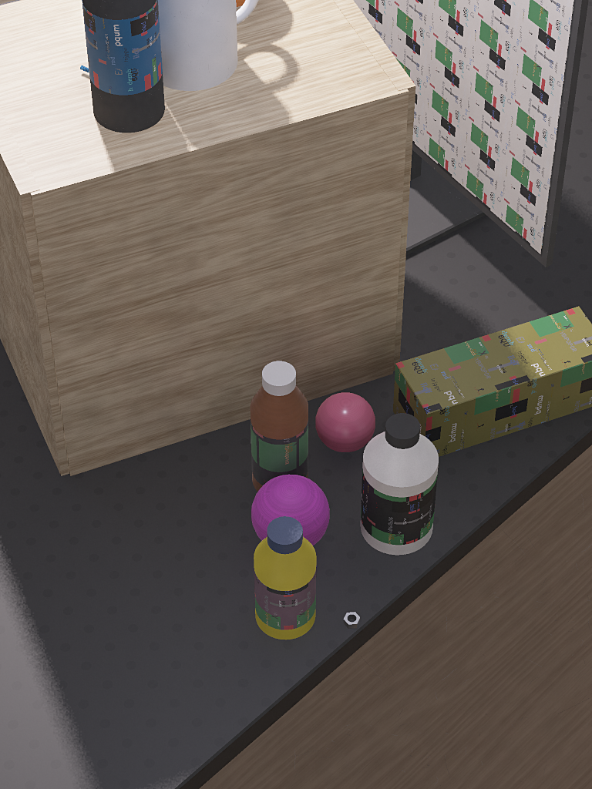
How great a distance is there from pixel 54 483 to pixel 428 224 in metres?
0.50

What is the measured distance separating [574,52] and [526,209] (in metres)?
0.21

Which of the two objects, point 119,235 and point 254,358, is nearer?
point 119,235

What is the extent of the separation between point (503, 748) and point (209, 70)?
120.6cm

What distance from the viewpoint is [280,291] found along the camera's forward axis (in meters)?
1.73

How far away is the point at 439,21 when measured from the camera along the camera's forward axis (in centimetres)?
183.1

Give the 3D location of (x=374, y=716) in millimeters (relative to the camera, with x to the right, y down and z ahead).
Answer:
(103, 427, 2534)

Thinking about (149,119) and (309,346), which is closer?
(149,119)

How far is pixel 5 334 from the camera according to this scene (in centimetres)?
186.9

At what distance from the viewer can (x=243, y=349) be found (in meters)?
1.77

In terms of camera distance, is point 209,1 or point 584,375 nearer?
point 209,1

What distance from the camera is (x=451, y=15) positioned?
1.81m

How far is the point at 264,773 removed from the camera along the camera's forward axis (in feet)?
8.13

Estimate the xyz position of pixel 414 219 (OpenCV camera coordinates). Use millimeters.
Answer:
(125, -185, 2019)

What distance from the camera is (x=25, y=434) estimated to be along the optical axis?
183.3 cm

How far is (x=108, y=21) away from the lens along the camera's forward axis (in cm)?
150.1

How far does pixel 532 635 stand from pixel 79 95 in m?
1.27
